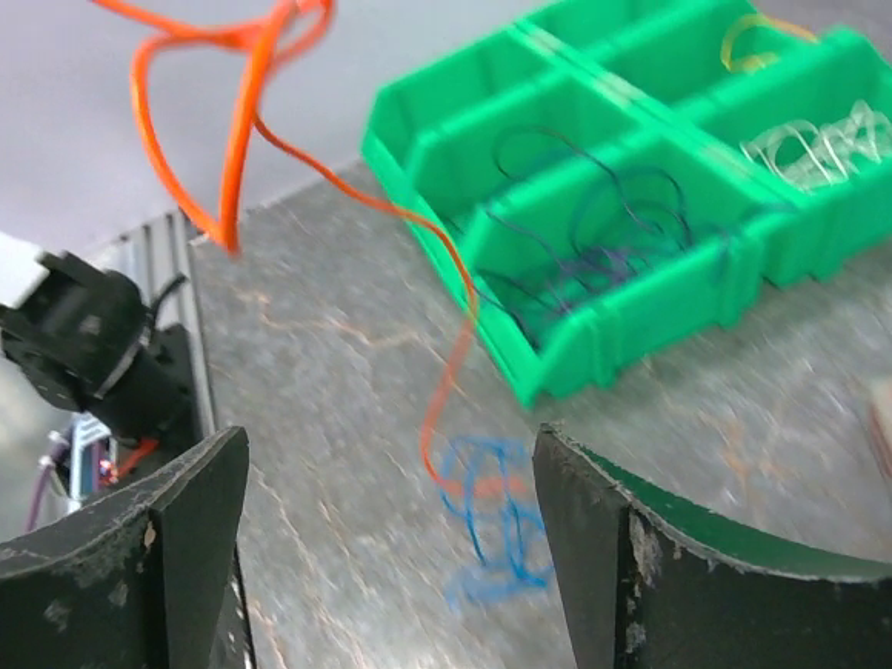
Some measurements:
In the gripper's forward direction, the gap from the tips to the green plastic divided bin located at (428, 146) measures 14.4 inches.
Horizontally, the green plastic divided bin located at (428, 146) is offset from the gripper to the right.
